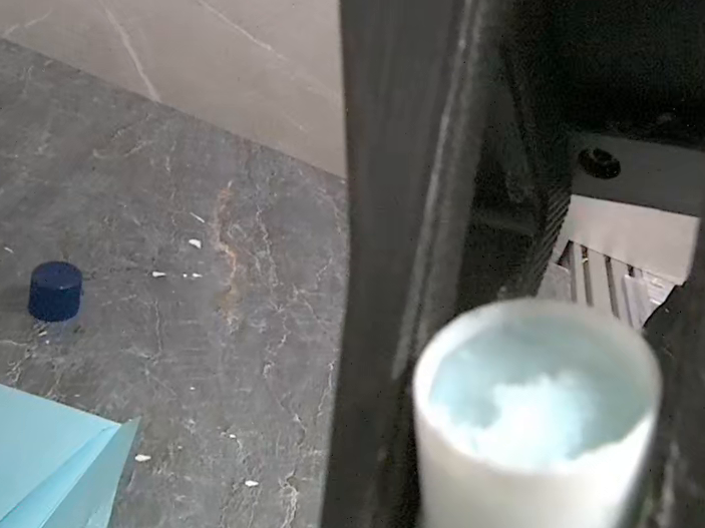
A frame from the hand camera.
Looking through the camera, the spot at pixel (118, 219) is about 56.3 centimetres away.
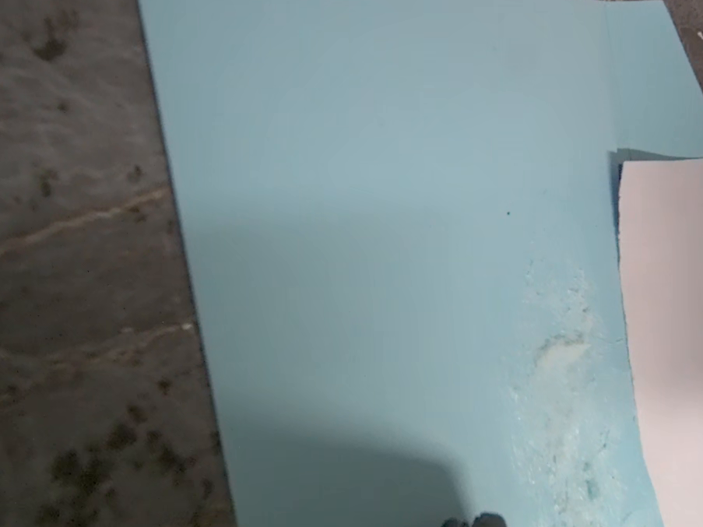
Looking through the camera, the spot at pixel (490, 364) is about 10.1 centimetres away.
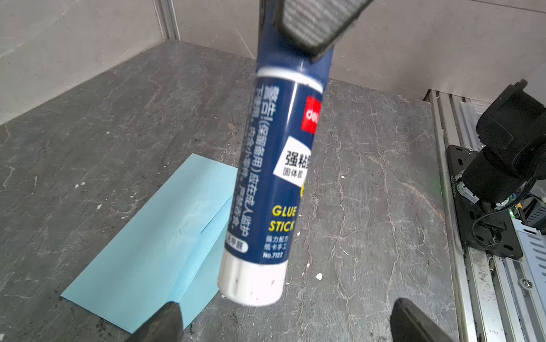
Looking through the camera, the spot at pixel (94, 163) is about 37.7 centimetres away.
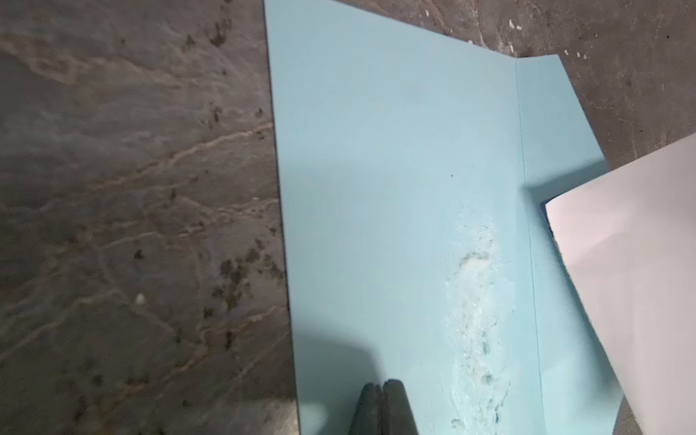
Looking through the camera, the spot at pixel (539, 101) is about 14.3 centimetres away.
